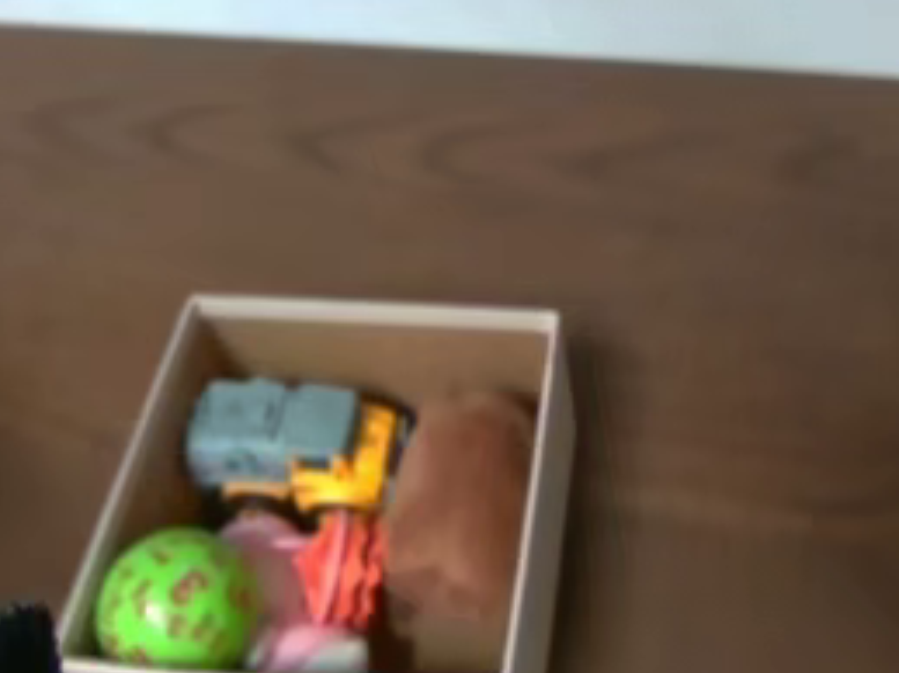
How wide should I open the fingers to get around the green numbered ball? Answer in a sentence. My estimate is 0.063m.
